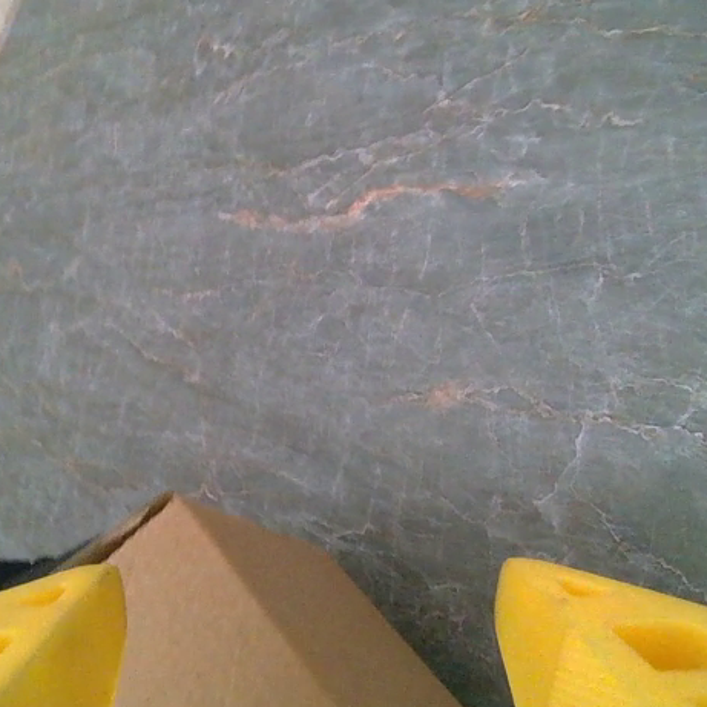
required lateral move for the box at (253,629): Left
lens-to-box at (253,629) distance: 12 cm
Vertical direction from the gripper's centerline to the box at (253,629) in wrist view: Down
